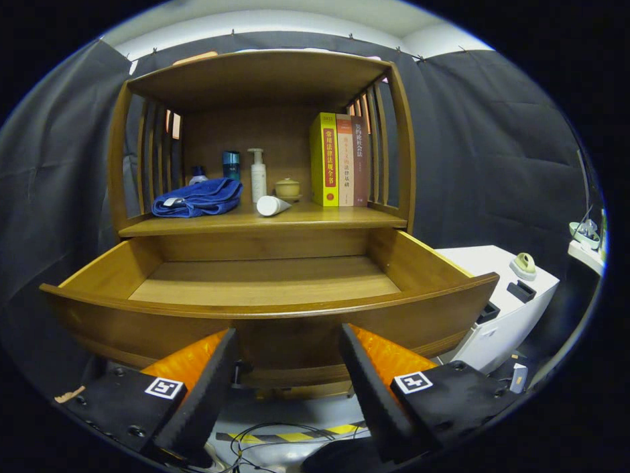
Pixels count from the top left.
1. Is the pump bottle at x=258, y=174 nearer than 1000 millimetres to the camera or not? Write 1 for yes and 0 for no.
1
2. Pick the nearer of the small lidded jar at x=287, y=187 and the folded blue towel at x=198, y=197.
the folded blue towel
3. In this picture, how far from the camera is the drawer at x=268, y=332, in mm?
It's about 137 millimetres away.
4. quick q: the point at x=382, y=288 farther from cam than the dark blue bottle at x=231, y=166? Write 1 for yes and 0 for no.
0
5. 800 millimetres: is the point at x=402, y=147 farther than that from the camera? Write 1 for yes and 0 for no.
0
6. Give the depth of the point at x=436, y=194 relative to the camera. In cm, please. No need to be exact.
Close to 112 centimetres.
